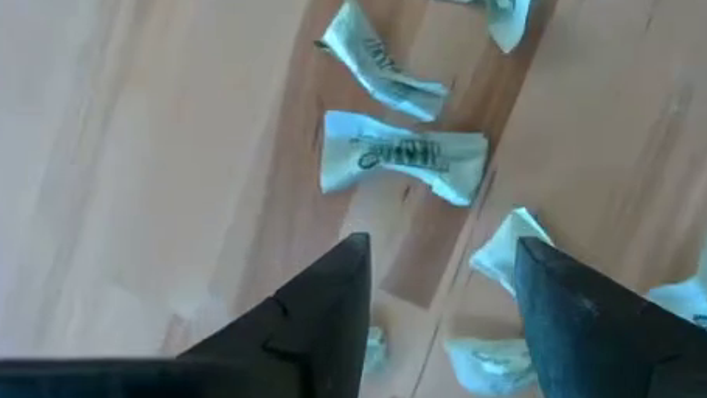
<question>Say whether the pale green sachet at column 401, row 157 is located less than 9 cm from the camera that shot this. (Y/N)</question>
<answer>N</answer>
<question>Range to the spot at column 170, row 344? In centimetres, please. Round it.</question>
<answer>about 23 cm</answer>
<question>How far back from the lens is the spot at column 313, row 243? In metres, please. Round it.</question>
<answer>about 0.21 m</answer>
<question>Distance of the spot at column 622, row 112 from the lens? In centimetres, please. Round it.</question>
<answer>about 17 cm</answer>
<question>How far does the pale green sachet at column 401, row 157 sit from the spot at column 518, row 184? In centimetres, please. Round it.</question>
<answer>about 4 cm</answer>
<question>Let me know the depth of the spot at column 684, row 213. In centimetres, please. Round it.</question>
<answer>about 17 cm</answer>
